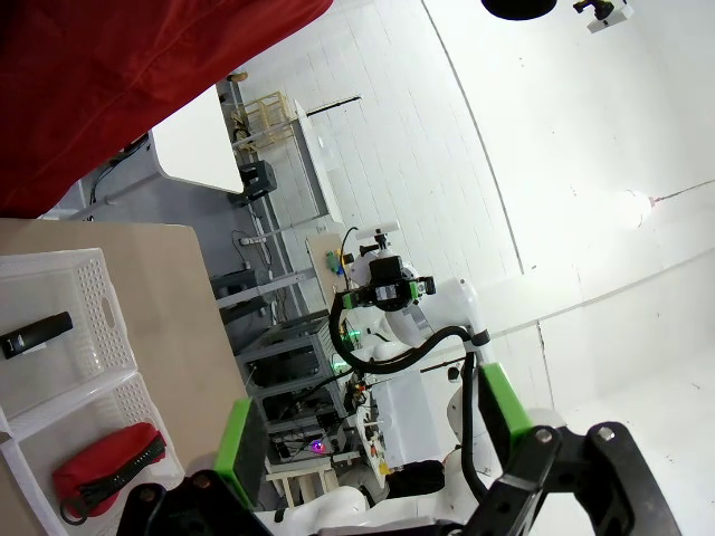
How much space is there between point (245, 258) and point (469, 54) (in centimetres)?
321.6

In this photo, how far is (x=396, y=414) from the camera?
7.625 ft

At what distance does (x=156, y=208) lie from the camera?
254.7cm

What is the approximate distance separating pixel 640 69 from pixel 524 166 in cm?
196.6

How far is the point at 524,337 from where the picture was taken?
4.083 meters

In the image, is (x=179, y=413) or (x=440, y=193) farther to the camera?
(x=440, y=193)

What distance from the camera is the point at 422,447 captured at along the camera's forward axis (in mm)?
2337

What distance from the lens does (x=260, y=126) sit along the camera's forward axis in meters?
4.651

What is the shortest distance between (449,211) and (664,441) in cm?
324.2

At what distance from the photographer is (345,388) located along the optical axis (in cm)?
279.4

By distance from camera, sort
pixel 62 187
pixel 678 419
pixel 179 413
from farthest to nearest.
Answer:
pixel 678 419
pixel 179 413
pixel 62 187

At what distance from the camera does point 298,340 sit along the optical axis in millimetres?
2726

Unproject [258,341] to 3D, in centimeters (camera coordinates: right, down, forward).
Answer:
(-69.2, 48.7, 299.4)

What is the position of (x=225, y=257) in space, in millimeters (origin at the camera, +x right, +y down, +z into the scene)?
(-1122, -176, 3525)

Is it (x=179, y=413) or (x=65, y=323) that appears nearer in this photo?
(x=65, y=323)

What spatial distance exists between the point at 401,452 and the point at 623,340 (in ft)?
10.340

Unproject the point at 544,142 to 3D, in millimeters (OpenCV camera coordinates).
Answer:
(2032, -1404, 3736)

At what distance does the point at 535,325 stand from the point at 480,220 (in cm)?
128.0

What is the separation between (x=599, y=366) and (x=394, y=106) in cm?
369.2

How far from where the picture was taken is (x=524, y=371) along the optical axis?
162.37 inches

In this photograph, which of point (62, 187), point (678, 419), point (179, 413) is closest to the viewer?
point (62, 187)

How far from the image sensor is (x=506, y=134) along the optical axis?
3.827 metres

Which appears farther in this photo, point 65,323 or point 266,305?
point 266,305
